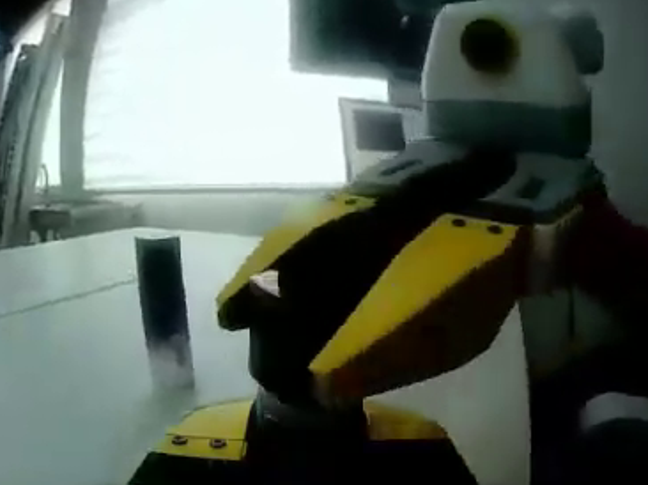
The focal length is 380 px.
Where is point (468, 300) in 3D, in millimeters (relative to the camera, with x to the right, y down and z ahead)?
(32, 13, 79)

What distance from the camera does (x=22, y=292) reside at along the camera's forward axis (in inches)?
18.57

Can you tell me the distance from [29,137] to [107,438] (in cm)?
230.3

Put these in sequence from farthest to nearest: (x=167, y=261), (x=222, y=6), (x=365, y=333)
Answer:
(x=222, y=6)
(x=167, y=261)
(x=365, y=333)

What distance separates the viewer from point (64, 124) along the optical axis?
82.67 inches

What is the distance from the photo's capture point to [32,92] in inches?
63.71

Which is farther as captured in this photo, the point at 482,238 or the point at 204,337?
the point at 204,337

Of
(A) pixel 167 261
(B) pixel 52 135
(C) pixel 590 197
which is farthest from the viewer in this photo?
(B) pixel 52 135

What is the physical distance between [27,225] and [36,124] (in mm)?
631

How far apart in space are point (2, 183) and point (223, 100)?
5.296ft

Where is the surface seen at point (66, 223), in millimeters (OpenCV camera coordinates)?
(-1303, -93, 1580)

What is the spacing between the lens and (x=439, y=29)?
5.85 inches

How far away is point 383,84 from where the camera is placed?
118.4cm

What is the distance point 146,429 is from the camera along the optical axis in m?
0.219

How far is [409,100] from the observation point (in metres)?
1.105

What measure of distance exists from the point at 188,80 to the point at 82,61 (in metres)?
1.169

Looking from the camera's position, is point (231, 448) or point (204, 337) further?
point (204, 337)

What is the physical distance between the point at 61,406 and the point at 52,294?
34.2 cm

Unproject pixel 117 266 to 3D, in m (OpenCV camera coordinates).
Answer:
(-0.414, 0.049, 0.673)

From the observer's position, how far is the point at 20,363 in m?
0.270

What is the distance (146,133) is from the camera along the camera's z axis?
1.726 metres

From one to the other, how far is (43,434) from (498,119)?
33.8 cm
